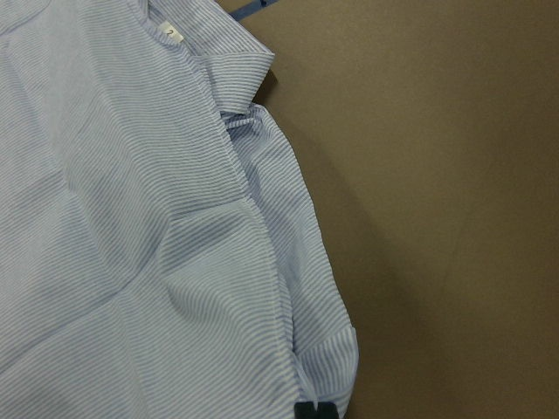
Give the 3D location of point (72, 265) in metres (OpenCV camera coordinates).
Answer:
(-0.131, 0.036, 0.254)

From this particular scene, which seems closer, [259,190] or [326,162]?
[259,190]

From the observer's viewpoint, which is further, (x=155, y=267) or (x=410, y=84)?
(x=410, y=84)

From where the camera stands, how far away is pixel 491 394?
0.224 meters

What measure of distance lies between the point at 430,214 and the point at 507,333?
0.261ft

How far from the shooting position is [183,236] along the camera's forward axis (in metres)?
0.233

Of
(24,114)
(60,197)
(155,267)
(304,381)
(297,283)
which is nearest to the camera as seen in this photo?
(304,381)

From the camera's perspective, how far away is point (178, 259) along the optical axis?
0.767 ft

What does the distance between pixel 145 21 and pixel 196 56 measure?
0.141 feet

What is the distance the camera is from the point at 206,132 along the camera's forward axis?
0.253 m

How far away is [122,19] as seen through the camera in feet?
0.919

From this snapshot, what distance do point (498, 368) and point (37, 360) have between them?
269mm

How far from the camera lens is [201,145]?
0.819ft

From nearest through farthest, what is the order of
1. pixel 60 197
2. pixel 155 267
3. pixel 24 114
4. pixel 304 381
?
1. pixel 304 381
2. pixel 155 267
3. pixel 60 197
4. pixel 24 114

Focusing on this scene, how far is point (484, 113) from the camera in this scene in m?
0.256

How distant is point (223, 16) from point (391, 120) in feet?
0.448

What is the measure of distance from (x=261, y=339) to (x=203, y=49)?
19.9 centimetres

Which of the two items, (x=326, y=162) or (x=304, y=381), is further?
(x=326, y=162)

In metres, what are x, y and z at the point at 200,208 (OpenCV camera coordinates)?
(-0.047, 0.000, 0.235)

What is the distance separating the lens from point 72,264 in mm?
255

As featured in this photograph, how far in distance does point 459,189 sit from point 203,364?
0.594ft

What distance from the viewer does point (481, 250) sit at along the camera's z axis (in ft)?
0.788

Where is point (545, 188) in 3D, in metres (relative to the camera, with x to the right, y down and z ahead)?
(0.158, -0.012, 0.241)
